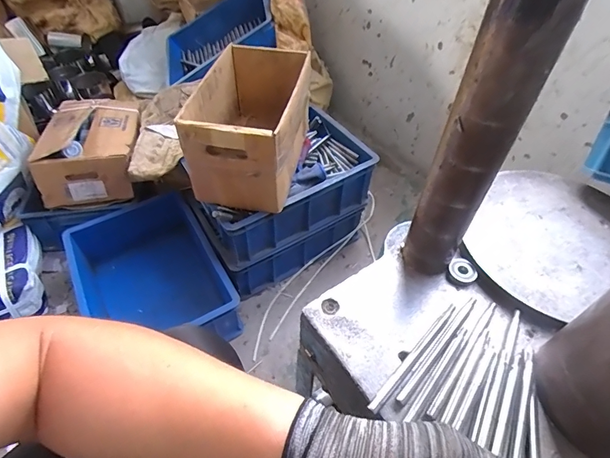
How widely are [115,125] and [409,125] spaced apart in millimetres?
872

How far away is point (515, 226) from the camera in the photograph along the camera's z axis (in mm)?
551

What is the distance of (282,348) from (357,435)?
66.0cm

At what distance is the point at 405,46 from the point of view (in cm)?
109.8

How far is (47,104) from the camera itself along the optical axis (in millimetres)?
1318

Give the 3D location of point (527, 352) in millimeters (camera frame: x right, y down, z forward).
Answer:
(246, 135, 445)

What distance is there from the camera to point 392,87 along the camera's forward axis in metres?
1.22

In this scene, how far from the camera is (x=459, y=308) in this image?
0.48 metres

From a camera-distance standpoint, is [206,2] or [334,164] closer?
[334,164]

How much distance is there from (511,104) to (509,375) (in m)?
0.28

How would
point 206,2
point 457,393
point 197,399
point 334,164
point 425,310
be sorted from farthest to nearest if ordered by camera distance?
point 206,2 → point 334,164 → point 425,310 → point 457,393 → point 197,399

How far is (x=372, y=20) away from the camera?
3.734 ft

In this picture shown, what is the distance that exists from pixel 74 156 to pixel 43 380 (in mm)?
734

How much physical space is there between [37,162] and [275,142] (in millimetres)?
609

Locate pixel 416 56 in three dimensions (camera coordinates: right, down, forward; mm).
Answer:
(318, -494, 1082)

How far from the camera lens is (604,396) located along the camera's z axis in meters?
0.35

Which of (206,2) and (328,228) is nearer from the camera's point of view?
(328,228)

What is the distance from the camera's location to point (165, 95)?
43.77 inches

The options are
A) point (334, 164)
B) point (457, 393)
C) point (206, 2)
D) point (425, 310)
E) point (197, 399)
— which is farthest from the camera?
point (206, 2)

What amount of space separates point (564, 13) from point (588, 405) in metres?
0.33

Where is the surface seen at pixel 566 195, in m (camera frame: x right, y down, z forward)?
(0.392, -0.052, 0.589)

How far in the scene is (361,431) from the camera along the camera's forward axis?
0.890 feet

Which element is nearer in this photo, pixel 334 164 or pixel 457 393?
pixel 457 393
